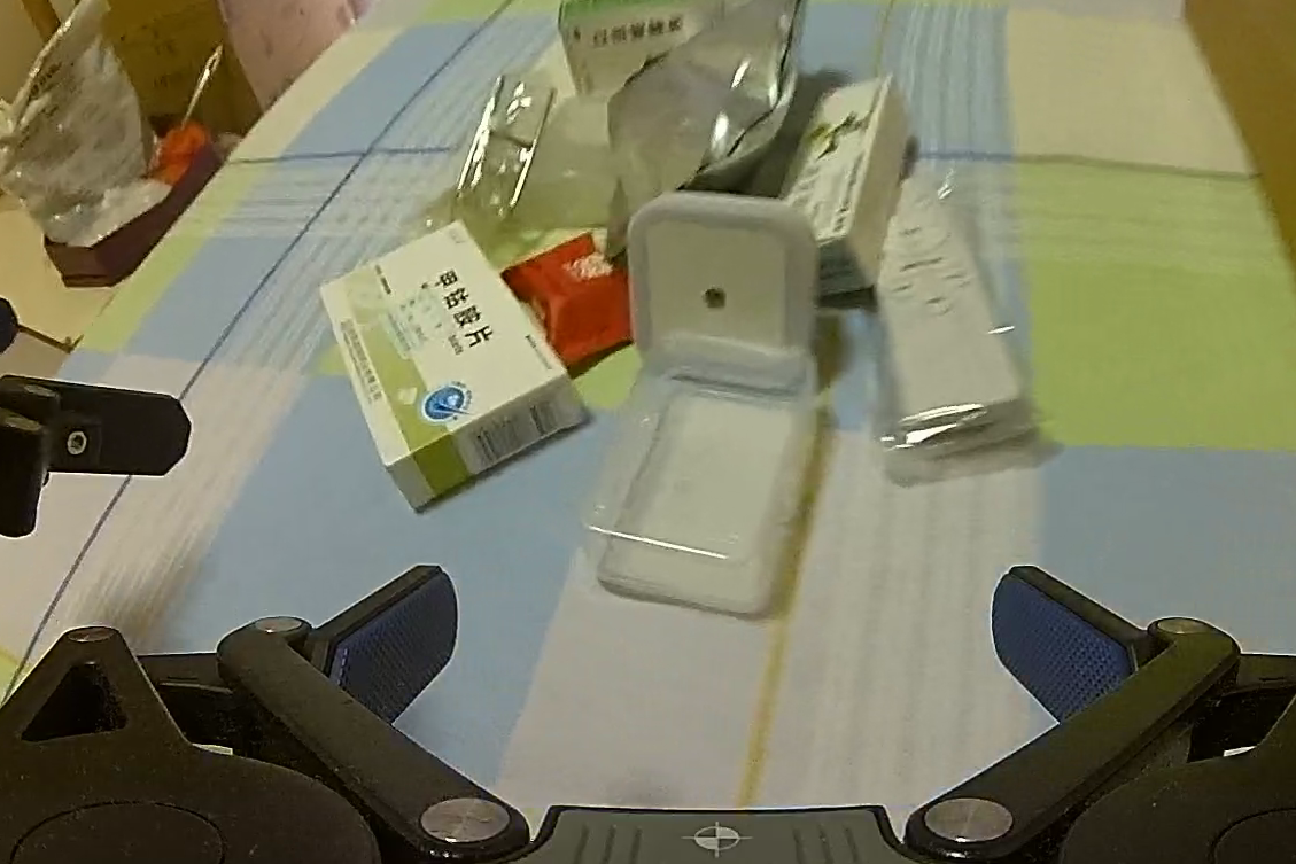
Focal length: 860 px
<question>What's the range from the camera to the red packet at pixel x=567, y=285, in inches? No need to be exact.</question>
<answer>13 inches</answer>
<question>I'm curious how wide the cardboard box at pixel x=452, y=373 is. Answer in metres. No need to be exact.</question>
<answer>0.07 metres</answer>
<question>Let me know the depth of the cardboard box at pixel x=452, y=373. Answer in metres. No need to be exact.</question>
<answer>0.30 metres</answer>
